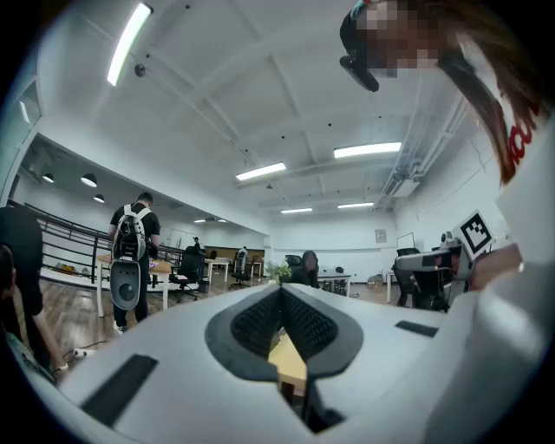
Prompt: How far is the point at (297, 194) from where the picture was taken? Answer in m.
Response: 4.681 m

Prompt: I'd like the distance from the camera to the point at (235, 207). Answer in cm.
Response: 429.6 cm

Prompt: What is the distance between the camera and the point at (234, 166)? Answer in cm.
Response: 352.6 cm

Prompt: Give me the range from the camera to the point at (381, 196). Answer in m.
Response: 3.532 m

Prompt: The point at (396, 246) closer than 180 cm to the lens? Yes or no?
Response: No

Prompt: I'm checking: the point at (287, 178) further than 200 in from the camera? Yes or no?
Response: No

